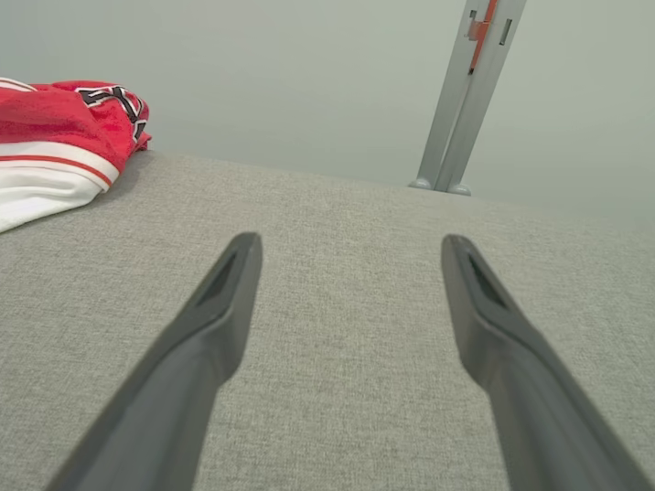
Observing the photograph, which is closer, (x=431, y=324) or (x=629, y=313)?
(x=431, y=324)

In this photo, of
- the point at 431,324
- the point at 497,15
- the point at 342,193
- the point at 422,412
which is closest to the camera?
the point at 422,412

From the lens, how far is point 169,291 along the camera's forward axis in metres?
0.26

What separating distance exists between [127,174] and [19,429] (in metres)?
0.23

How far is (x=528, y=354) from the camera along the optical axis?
0.07 metres

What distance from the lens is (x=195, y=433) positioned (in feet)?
0.23

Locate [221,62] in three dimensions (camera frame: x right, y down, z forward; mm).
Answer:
(-152, -265, 635)

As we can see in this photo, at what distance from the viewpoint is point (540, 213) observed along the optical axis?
16.61 inches

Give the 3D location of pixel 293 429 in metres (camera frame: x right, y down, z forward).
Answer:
(-0.015, 0.081, 0.200)

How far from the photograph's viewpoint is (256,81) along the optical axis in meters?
0.65

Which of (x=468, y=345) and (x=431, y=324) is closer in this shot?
(x=468, y=345)

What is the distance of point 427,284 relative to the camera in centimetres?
29.0

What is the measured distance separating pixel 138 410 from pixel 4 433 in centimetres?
16.6

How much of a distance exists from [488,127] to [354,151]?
0.690 feet

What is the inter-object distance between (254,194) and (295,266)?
101 millimetres

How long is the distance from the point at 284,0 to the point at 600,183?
57.8 cm

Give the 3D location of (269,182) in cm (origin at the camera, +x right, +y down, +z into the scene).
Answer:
(-5.0, -5.5, 38.7)

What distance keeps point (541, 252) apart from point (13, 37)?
74.1cm

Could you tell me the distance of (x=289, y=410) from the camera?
207 millimetres

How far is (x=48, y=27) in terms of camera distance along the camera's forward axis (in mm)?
613

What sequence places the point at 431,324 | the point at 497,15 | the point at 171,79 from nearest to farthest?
the point at 431,324 → the point at 497,15 → the point at 171,79

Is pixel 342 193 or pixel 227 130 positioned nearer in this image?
pixel 342 193

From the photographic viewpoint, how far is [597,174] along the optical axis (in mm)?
716
